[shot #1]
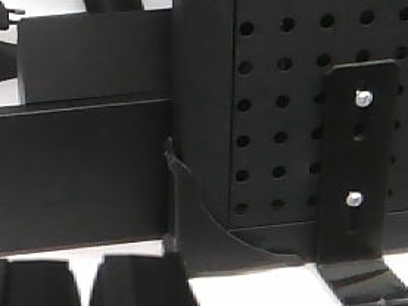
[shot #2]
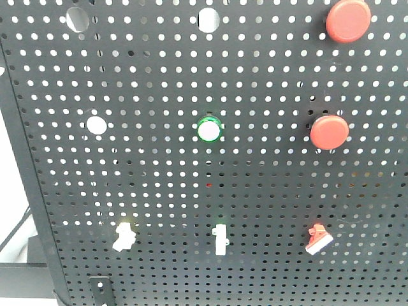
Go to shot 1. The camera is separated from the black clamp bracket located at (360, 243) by 0.337m.
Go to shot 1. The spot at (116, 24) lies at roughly 0.334m from the camera.
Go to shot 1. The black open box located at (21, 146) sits 0.320m from the camera.
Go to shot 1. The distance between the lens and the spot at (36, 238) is 0.341m.
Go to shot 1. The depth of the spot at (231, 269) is 0.332m.
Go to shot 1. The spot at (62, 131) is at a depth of 0.322m.
